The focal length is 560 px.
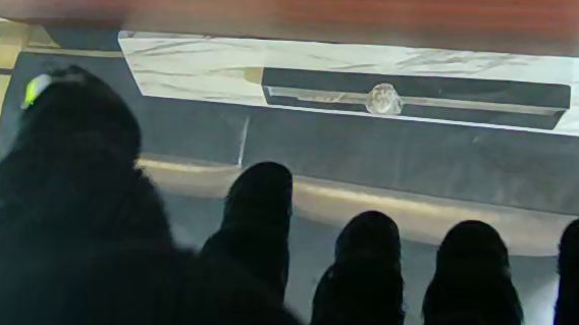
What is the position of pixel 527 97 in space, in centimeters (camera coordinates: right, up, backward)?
(24.2, 6.6, -54.7)

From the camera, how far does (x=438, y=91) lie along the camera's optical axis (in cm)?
60.3

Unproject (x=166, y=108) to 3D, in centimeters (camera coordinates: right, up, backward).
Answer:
(-17.7, 8.1, -81.7)

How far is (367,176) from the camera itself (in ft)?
2.153

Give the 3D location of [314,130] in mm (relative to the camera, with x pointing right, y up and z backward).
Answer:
(33, 41, -693)

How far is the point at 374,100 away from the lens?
2.104 feet

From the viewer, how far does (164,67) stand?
2.520 ft

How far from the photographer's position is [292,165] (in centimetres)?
70.6

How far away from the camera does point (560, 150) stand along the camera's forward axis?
556mm

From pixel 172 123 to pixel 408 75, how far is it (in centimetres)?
36.2

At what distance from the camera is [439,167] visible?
0.615 metres

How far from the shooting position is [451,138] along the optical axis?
2.005ft

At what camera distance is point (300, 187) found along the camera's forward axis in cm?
69.7
